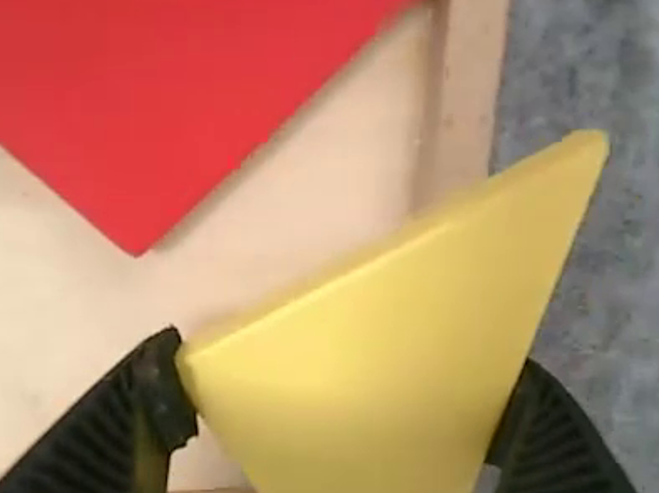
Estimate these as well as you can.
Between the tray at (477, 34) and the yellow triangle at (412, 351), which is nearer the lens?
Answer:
yellow triangle
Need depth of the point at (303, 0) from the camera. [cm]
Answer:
12.1
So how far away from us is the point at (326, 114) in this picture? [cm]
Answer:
13.4
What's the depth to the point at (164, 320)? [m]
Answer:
0.141
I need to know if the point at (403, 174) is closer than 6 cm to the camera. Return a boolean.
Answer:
False
